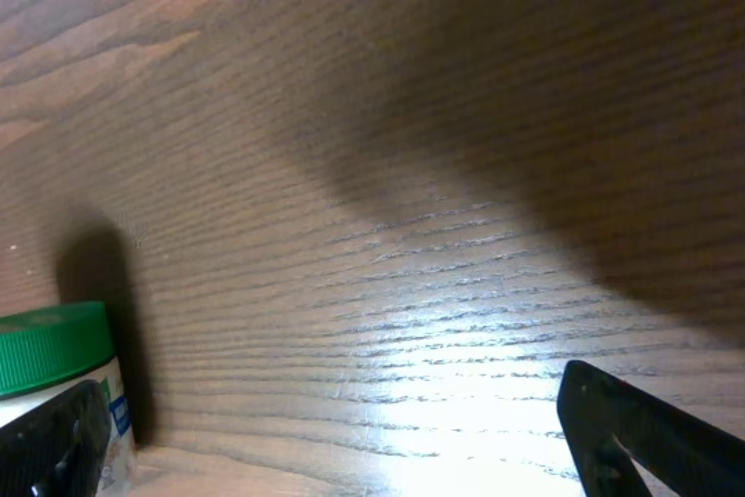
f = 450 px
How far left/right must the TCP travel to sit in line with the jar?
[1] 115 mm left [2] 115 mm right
1
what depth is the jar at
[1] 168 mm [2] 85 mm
1
